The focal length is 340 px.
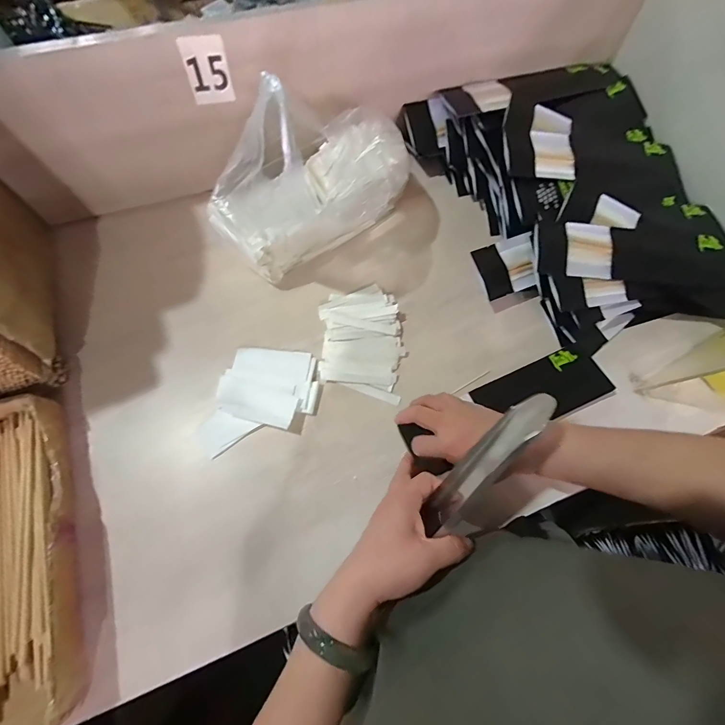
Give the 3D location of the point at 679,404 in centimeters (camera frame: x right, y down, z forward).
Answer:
(41.3, 5.5, 44.9)

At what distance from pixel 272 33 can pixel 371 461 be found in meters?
0.536

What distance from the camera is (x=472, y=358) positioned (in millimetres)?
481

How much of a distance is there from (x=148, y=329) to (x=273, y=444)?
23.7 cm

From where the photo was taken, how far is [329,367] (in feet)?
1.501

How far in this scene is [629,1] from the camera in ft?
1.648

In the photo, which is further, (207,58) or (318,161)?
(318,161)

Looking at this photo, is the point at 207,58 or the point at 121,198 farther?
the point at 121,198

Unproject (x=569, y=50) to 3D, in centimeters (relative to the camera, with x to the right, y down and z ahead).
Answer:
(35.1, -53.1, 58.5)

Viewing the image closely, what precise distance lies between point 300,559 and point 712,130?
2.520 ft

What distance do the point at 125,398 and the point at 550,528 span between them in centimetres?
55.9

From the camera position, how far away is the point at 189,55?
403mm

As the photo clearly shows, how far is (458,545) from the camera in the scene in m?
0.295

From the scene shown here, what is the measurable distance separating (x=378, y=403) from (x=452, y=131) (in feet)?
1.460

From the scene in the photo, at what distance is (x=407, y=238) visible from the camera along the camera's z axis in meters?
0.545

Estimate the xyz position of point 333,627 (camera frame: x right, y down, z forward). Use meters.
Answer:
(-0.023, 0.203, 0.263)

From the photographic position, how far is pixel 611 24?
534 mm

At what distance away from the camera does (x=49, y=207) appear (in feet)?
1.655

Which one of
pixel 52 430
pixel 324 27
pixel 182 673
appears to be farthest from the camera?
pixel 324 27

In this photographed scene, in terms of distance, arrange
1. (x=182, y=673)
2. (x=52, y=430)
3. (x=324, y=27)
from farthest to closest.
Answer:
(x=324, y=27) > (x=52, y=430) > (x=182, y=673)

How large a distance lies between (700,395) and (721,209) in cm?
28.3

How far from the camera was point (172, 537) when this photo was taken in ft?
1.281

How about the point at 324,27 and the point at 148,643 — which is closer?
the point at 148,643
